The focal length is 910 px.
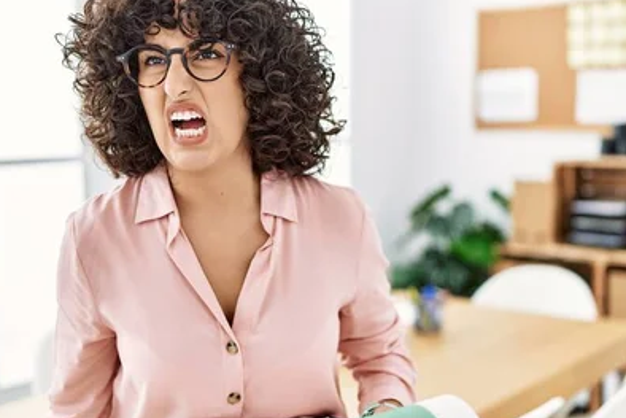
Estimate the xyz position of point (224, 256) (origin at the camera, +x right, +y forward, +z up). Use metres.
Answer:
(-0.11, 1.13, -0.06)

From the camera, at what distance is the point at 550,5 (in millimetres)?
4099

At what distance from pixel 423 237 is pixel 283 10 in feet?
11.8

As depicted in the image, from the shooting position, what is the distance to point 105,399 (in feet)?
3.71

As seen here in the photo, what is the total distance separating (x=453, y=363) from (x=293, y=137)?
51.1 inches

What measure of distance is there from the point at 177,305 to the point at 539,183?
9.88 ft

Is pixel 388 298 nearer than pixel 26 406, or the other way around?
pixel 388 298

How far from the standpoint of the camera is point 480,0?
434 cm

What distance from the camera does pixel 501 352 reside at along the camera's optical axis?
242 centimetres

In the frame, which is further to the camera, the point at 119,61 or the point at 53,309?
the point at 53,309

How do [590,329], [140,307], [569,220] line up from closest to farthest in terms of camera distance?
[140,307], [590,329], [569,220]

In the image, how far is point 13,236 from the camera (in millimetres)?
2903

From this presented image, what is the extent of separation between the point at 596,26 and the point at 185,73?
3.26m

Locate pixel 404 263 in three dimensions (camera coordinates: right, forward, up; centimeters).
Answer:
(46, 460, -27)

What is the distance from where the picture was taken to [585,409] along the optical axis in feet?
12.7

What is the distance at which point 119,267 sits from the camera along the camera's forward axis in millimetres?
1083

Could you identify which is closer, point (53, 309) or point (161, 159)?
point (161, 159)

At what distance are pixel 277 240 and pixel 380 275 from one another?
166mm

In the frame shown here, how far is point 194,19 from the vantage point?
1.08 m

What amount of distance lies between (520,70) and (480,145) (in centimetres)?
40

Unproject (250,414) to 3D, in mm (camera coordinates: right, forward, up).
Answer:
(-76, 1091, -247)

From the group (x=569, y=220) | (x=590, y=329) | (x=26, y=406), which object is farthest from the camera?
(x=569, y=220)

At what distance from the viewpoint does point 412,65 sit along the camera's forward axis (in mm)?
4605
